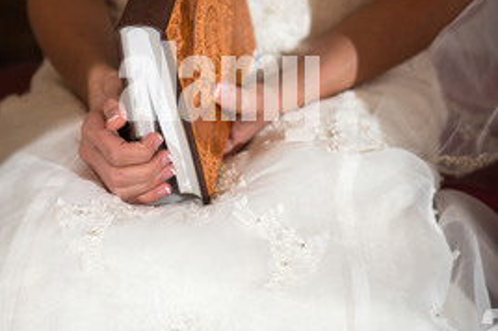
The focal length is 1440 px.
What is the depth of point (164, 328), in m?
1.049
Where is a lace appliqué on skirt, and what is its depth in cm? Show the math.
Pixel: (283, 244)
Edge pixels: (238, 199), (311, 272)
Size in the image = sqrt((311 - 238)^2 + (272 - 199)^2) = 103 px
True size: about 7.8 cm
Distance from the camera = focal length * true size / size in the image = 1440 * 7.8 / 103 = 109.0 cm
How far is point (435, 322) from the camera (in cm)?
106.3
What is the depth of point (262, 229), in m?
1.102
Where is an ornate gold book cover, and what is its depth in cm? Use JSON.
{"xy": [196, 10], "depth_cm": 111.8}
